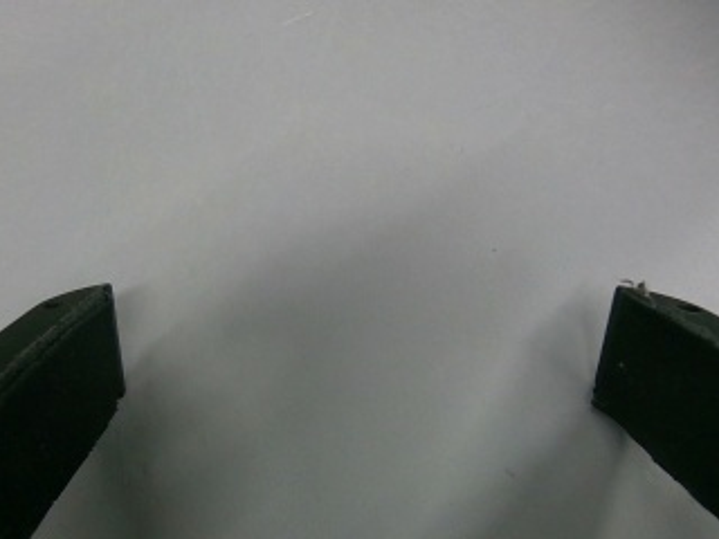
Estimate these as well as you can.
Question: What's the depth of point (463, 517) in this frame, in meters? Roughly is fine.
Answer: Estimated at 0.10 m.

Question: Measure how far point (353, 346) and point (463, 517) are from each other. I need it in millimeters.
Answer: Looks like 40 mm.

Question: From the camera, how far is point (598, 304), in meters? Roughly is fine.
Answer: About 0.12 m from the camera.

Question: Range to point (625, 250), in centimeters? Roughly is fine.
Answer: 13 cm or so.

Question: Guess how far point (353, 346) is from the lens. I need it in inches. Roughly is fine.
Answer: I'd estimate 4 in.

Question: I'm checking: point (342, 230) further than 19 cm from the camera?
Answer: Nope

